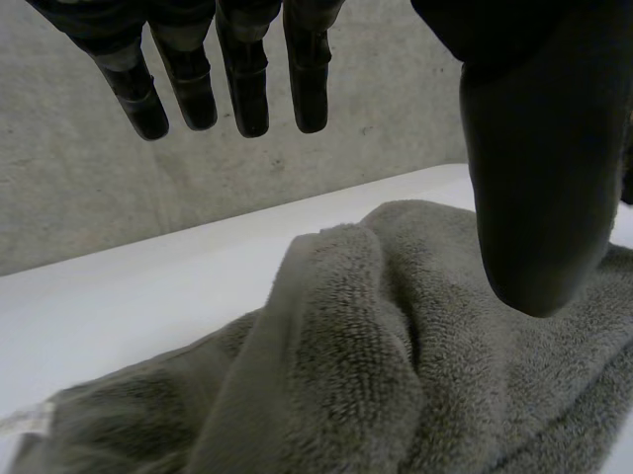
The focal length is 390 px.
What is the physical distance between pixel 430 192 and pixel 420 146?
198mm

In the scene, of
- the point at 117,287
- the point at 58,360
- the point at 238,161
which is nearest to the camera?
the point at 58,360

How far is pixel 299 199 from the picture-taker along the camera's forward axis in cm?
73.8

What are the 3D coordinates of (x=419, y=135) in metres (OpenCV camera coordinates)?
(0.228, -0.234, 0.865)

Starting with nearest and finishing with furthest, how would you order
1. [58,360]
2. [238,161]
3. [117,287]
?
[58,360]
[117,287]
[238,161]

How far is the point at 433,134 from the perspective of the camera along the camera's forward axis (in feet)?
2.911

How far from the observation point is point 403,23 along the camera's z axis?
0.777m

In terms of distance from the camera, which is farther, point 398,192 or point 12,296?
point 398,192

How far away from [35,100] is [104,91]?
0.273ft

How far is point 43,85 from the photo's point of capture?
502 millimetres

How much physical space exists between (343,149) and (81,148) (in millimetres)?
448

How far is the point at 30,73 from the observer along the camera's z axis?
493 mm

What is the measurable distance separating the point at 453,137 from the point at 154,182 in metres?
0.677

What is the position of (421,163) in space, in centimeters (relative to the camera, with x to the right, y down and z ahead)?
(23.8, -17.6, 88.6)

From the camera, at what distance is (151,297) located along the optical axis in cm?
42.6

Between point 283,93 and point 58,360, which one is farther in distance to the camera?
point 283,93

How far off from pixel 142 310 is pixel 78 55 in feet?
1.206

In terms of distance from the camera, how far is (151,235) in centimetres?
61.0

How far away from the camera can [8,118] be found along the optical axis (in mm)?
491

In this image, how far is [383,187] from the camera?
0.774 meters

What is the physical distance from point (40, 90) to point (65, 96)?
2.8cm

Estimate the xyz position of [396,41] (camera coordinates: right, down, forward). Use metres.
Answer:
(0.159, -0.401, 0.778)

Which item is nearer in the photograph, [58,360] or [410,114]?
[58,360]
